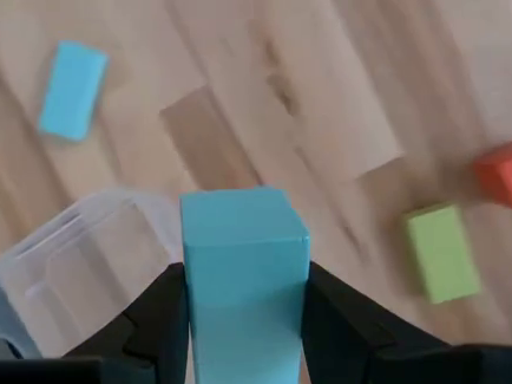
If the teal block at (245, 232) and the lime green bar were slid sideways until both sat on one line of sight from the camera, which would be hidden behind the other, the teal block at (245, 232) or the lime green bar? the lime green bar
Which way would a fan aimed from the lime green bar at the teal block at (245, 232) push the air, left or right as seen by the camera? left
Is the strip of image to the left of the lime green bar wider than the strip to its right? yes
If the camera were focused on the lime green bar, would switching to the teal block at (245, 232) mean focusing nearer? yes
